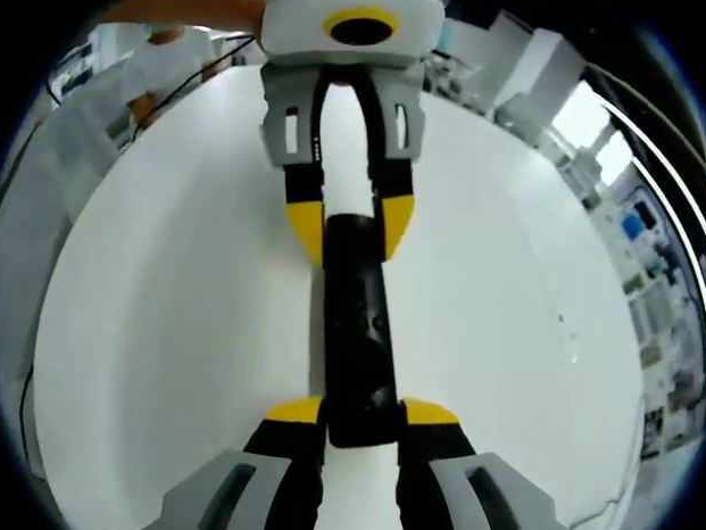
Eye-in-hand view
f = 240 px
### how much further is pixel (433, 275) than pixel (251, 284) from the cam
Roughly 0.039 m.

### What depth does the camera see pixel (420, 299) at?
It's 0.177 m away.

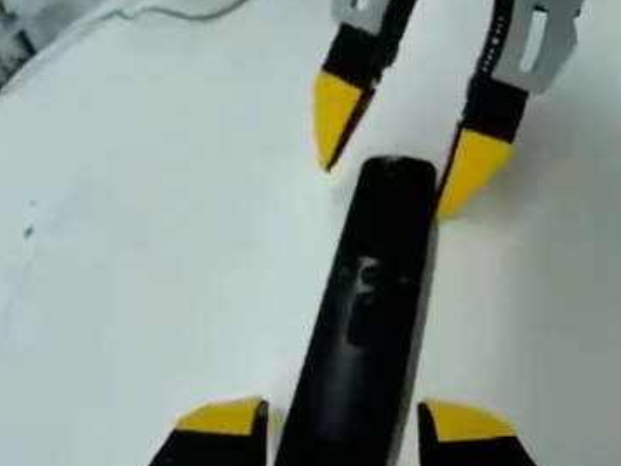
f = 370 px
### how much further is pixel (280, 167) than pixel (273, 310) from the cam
Roughly 0.048 m.

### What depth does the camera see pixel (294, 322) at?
It's 0.154 m away.

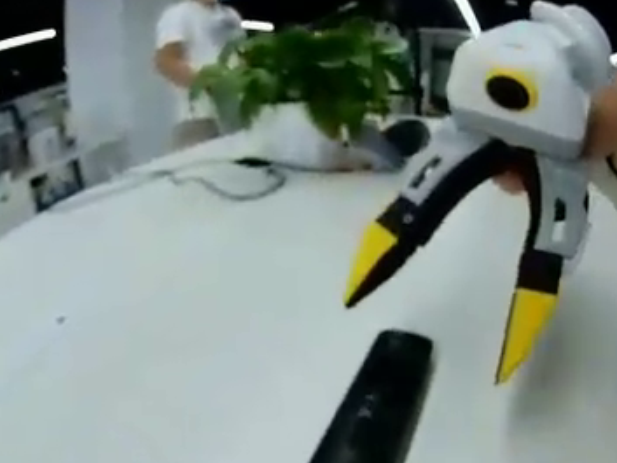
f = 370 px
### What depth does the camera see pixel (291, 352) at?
It's 0.233 m away.

